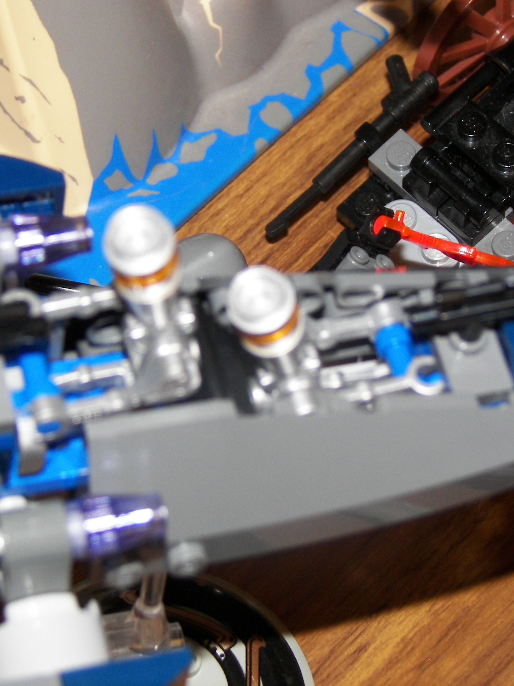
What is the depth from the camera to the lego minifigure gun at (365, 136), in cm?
47.2
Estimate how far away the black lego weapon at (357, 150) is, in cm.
47.2
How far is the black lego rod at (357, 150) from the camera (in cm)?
47.2
